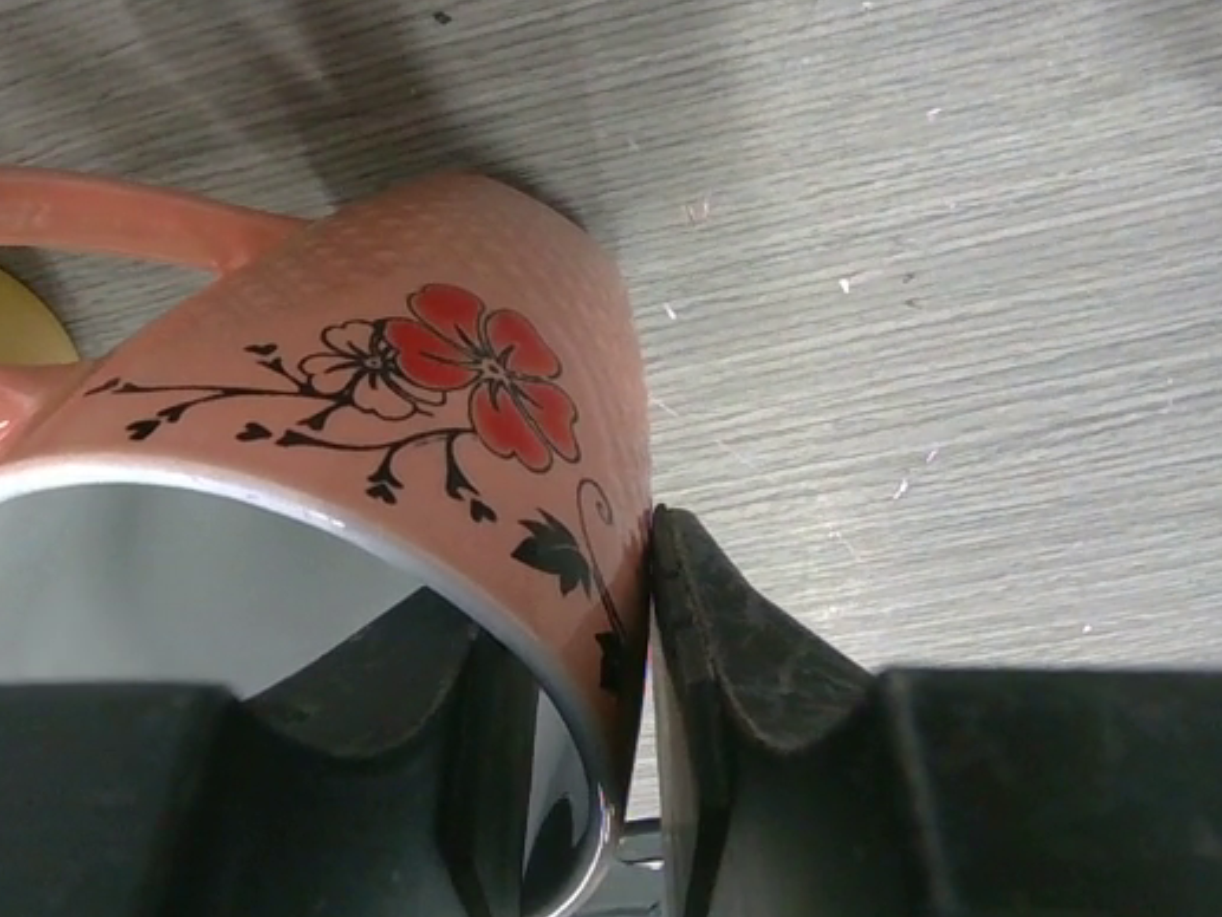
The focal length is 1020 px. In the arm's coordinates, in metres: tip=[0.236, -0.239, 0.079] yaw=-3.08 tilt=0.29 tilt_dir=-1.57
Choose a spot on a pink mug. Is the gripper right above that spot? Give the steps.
Pink mug: at (355, 440)
Where the gripper would land: (592, 523)
Error right in the picture ≈ -0.021 m
Error up in the picture ≈ 0.041 m
Picture right, in the arm's axes = (cos(yaw), sin(yaw)) = (cos(-3.08), sin(-3.08)) = (-0.998, -0.062)
Picture up, in the arm's axes = (-sin(yaw), cos(yaw)) = (0.062, -0.998)
Move = error right * picture right + error up * picture up = -0.021 * (-0.998, -0.062) + 0.041 * (0.062, -0.998) = (0.024, -0.040) m
Goal = tip + move = (0.236, -0.239) + (0.024, -0.040) = (0.260, -0.279) m
Length of the move = sqrt(0.024^2 + (-0.040)^2) = 0.047 m
Lined up (within 0.02 m)? 0.047 >= 0.02, so no
